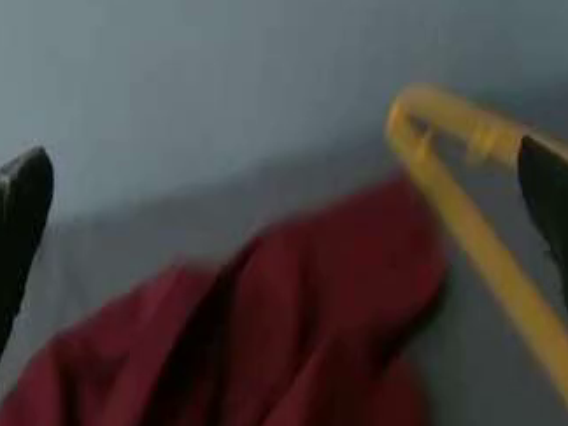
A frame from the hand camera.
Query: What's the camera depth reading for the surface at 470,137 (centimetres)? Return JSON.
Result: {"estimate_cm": 59.8}
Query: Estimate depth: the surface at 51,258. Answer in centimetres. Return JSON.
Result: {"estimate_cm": 78.9}
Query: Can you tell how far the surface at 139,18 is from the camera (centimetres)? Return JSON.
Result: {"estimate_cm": 62.0}
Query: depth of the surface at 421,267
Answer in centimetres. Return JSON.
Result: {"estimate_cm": 51.2}
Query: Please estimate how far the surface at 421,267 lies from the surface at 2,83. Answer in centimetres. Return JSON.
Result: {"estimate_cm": 54.6}
